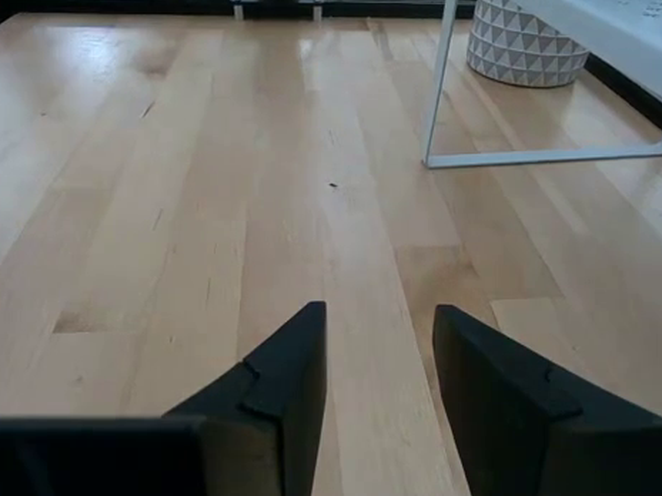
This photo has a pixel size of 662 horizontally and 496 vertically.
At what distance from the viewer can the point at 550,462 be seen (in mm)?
58

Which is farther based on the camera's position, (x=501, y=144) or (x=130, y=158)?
(x=501, y=144)

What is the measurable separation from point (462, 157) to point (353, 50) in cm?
25.0

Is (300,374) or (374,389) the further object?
(374,389)

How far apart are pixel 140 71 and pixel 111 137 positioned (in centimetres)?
13.8

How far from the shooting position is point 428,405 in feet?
0.698

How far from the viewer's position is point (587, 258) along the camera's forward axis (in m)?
0.290

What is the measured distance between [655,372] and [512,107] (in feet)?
0.979

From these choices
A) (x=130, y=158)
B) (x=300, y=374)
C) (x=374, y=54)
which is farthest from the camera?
(x=374, y=54)

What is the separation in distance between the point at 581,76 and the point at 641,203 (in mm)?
243

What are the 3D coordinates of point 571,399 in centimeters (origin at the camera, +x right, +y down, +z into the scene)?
(3.3, 2.1, 6.3)

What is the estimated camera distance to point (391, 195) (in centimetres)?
33.4

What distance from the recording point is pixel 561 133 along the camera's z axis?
41.4 cm

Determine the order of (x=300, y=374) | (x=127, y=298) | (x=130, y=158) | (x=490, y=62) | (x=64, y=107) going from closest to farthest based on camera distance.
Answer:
1. (x=300, y=374)
2. (x=127, y=298)
3. (x=130, y=158)
4. (x=64, y=107)
5. (x=490, y=62)

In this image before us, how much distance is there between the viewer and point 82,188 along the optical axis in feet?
1.086

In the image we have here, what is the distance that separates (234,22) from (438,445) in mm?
589

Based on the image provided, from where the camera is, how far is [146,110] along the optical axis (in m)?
0.421

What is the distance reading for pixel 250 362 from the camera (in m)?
0.075

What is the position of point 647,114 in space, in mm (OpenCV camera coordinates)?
(311, -131, 447)

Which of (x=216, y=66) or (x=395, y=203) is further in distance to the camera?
(x=216, y=66)

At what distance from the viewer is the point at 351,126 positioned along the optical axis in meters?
0.410

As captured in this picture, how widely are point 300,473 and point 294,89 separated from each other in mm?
436

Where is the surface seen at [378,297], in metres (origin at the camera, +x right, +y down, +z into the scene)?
(0.027, 0.028, 0.262)
